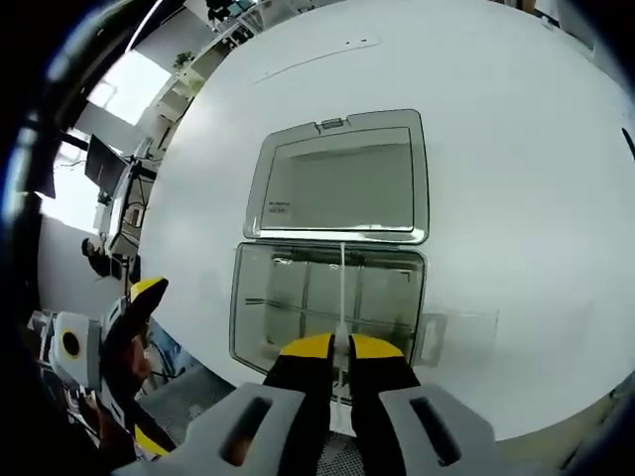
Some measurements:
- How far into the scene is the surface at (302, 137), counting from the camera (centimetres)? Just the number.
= 19.5
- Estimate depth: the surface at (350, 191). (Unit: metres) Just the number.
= 0.185
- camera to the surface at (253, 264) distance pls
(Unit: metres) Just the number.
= 0.198
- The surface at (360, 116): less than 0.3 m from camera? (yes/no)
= yes
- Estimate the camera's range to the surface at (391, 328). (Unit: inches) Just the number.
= 6.4
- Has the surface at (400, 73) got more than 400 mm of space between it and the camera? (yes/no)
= no
